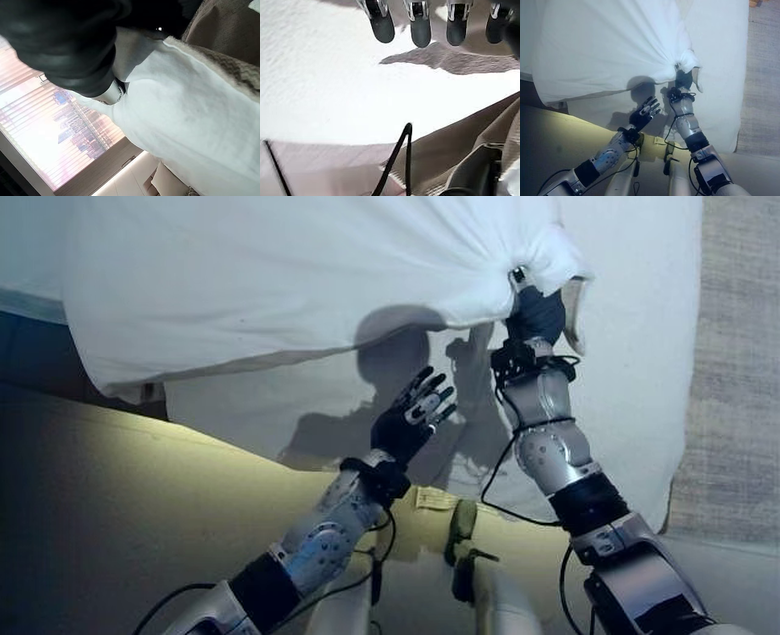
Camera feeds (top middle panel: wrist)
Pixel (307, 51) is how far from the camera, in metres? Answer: 0.287 metres
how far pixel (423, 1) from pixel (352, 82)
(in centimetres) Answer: 20.9 centimetres
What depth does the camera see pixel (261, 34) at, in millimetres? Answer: 257 millimetres
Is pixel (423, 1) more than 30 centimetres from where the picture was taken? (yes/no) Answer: no
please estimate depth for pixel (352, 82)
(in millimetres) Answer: 348 millimetres
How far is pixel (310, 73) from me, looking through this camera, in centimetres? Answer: 31.3 centimetres
